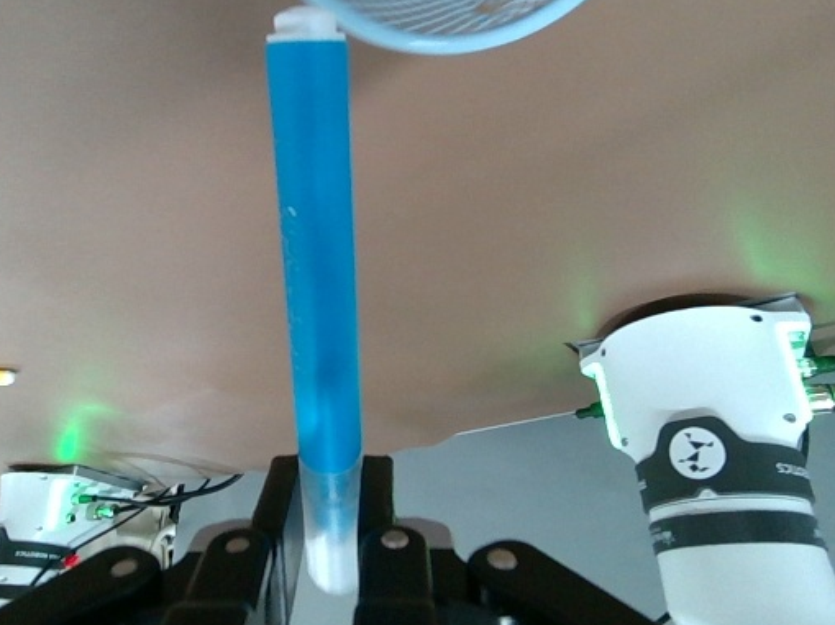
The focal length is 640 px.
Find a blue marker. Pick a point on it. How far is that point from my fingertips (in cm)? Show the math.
Where the fingertips would meet: at (331, 489), depth ≈ 16.4 cm
Blue marker: at (305, 46), depth ≈ 11.1 cm
Forward = object depth - fingertip depth = 11.1 - 16.4 = -5.3 cm
Right of the fingertips ≈ -0.1 cm
Down from the fingertips ≈ -9.7 cm
Total distance = √(forward² + right² + down²) = √((-5.3)² + (-0.1)² + (-9.7)²) = 11.1 cm
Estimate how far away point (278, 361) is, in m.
0.638
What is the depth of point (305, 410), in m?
0.140
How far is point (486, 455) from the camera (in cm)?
92.5
